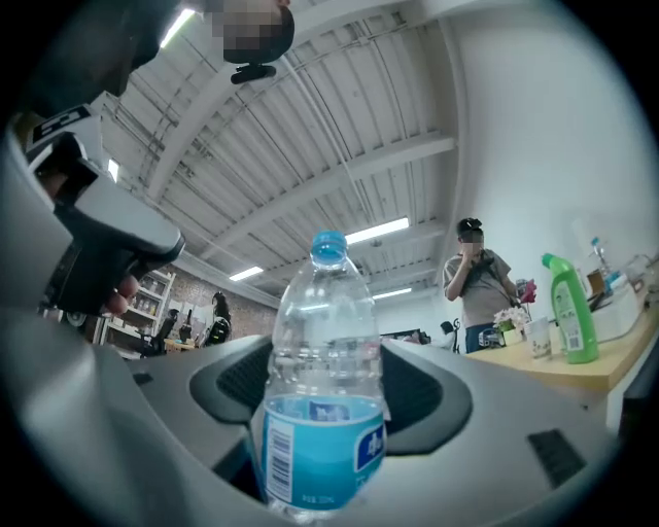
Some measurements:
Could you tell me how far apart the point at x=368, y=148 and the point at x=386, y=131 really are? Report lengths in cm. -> about 33.3 centimetres
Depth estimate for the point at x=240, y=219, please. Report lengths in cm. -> about 278.3 centimetres
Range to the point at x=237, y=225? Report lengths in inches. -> about 107.6 inches
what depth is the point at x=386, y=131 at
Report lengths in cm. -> about 156.0 centimetres
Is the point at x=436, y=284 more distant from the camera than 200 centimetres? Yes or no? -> yes
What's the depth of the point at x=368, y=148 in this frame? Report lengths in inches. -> about 69.4 inches
